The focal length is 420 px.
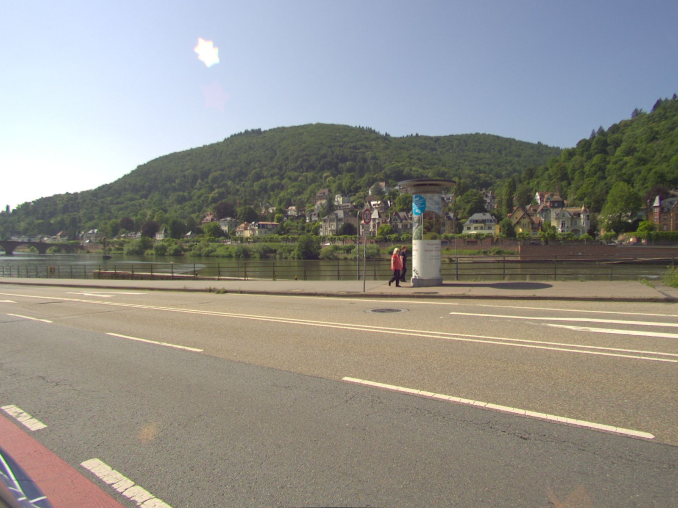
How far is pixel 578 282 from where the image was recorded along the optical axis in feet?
53.2

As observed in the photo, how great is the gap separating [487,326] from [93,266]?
31181 mm

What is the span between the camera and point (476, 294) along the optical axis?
14399mm

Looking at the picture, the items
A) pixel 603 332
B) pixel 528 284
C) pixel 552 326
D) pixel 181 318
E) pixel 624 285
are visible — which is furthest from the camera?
pixel 528 284

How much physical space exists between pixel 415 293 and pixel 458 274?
4721mm

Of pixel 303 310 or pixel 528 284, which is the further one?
pixel 528 284

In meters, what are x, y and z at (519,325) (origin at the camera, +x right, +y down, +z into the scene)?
(3.81, 1.47, 8.93)

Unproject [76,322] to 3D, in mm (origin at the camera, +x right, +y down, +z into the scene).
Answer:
(-6482, 1646, 10444)

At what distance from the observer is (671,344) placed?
6.81m

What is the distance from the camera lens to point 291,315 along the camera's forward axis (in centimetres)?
1101

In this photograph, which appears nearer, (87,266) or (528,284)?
(528,284)

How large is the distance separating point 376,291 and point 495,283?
4.96m

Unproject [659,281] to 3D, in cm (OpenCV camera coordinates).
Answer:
(1190, 98, 1568)

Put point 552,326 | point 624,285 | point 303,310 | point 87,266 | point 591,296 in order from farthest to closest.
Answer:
1. point 87,266
2. point 624,285
3. point 591,296
4. point 303,310
5. point 552,326

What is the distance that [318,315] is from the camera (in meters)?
11.0

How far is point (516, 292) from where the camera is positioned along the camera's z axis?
568 inches

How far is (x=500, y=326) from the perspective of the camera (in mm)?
8852

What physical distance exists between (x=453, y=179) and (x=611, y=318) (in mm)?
8596

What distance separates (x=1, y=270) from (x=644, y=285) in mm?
50891

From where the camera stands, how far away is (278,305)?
13.8 m

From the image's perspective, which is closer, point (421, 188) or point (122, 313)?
point (122, 313)

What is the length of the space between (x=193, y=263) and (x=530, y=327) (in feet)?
71.0

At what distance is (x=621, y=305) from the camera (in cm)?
1202
